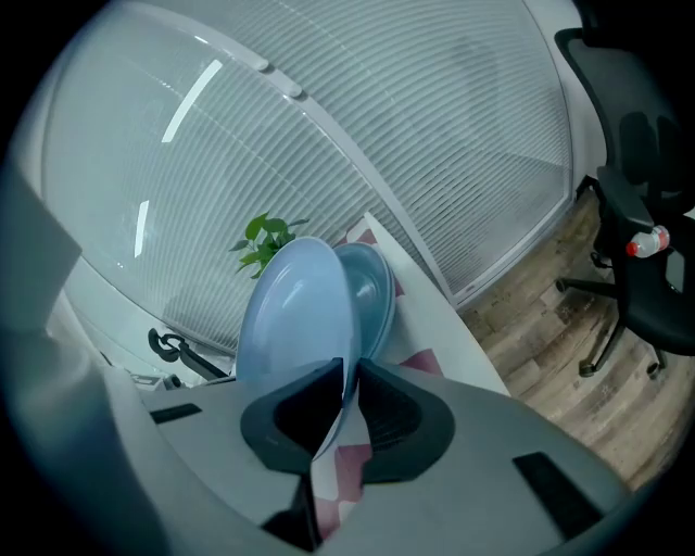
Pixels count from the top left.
which nearer point (443, 302) or point (464, 345): point (464, 345)
which nearer point (266, 279) or point (465, 348): point (465, 348)
which nearer point (252, 150) or point (210, 268): point (252, 150)
distance camera to point (449, 198): 0.447 meters
point (210, 268)–point (449, 198) distance: 0.846 meters
3D distance between point (266, 279) and point (443, 302): 0.233 meters
